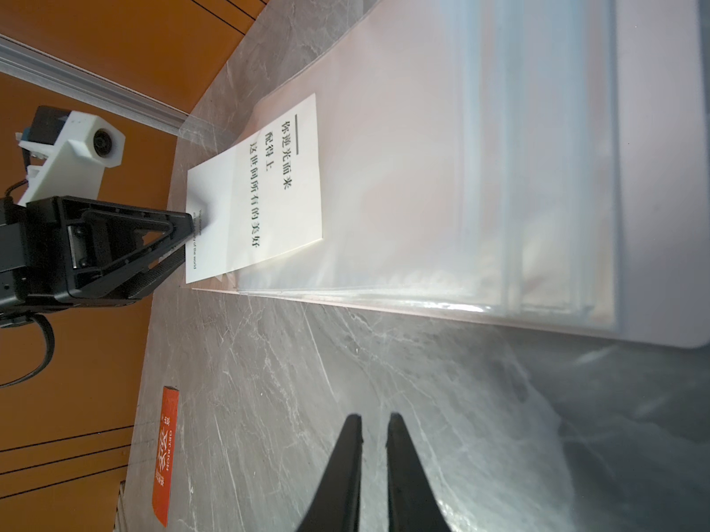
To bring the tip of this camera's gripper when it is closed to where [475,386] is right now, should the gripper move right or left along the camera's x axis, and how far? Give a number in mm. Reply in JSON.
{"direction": "right", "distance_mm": 39}

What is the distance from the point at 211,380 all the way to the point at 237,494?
110 mm

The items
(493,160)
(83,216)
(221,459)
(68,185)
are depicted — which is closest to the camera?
(493,160)

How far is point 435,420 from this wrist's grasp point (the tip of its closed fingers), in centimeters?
3.9

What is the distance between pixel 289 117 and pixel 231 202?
3.01 inches

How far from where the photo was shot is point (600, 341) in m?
0.084

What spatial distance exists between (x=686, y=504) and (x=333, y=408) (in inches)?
5.49

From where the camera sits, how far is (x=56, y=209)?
0.685ft

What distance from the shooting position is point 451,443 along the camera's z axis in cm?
11.6

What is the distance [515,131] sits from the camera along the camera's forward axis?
0.329 ft

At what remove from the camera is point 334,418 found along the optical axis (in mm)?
169

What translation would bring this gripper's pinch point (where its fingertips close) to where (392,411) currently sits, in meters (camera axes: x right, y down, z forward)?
(0.012, 0.014, 0.044)

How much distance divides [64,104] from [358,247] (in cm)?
75.7

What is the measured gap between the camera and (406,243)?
12.5cm

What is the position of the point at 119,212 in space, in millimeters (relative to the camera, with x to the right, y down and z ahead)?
(-168, -36, 225)

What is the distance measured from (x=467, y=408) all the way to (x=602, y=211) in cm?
7.8

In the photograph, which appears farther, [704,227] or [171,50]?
[171,50]

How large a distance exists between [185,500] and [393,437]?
0.372m

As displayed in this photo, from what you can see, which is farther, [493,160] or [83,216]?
[83,216]

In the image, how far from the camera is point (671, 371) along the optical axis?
0.072 meters

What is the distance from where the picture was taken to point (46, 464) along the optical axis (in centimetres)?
58.3

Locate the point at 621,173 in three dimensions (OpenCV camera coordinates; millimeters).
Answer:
(78, -25, 81)

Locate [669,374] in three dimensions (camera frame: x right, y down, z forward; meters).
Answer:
(0.081, 0.026, 0.073)

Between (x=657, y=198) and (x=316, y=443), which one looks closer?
(x=657, y=198)

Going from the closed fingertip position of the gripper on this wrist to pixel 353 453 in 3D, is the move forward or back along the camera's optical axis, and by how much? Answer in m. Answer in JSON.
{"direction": "back", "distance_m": 0.019}

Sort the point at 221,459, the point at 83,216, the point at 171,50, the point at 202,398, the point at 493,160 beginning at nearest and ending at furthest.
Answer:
1. the point at 493,160
2. the point at 83,216
3. the point at 221,459
4. the point at 202,398
5. the point at 171,50

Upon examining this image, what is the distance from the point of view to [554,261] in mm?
89
